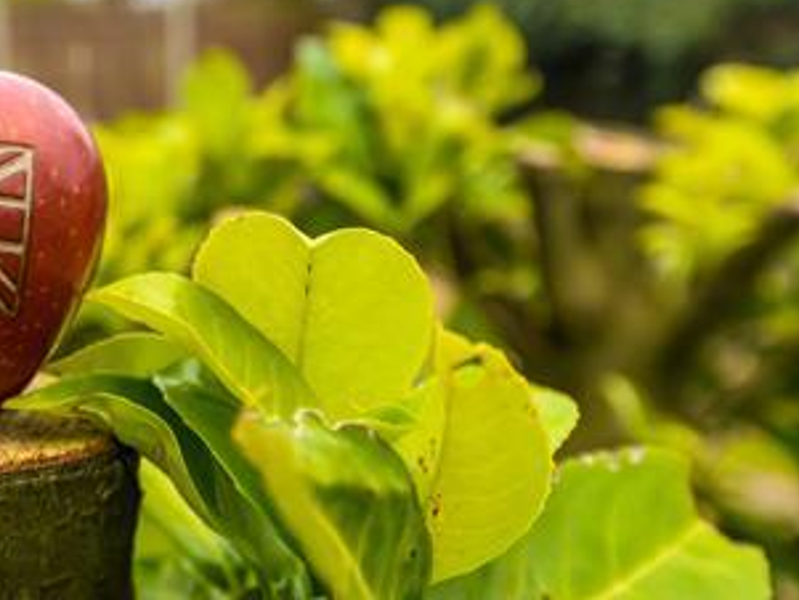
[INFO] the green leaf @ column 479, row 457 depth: 30.1 centimetres
